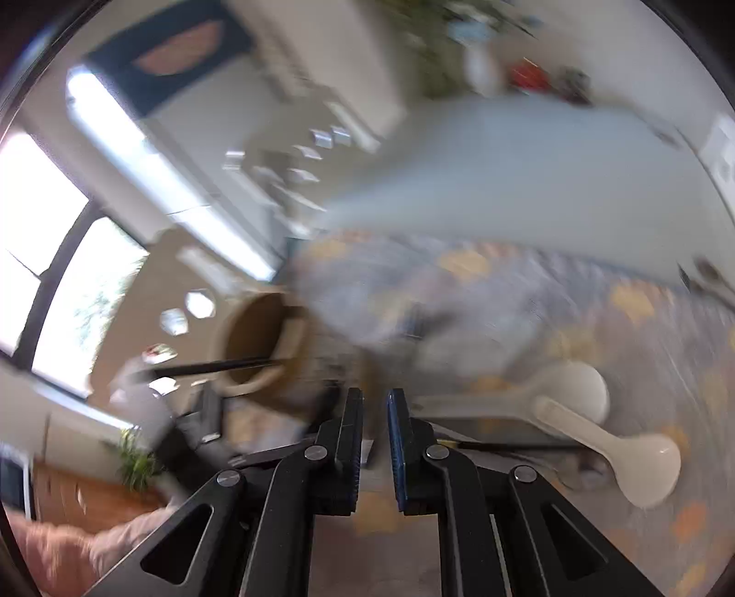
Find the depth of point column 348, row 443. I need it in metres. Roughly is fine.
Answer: 0.08
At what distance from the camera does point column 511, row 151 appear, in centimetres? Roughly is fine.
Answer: 35
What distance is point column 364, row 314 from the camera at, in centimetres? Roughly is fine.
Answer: 30
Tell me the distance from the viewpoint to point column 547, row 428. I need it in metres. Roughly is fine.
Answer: 0.18
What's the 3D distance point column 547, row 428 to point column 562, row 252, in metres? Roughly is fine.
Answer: 0.18
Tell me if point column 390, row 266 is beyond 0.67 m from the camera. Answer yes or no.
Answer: no
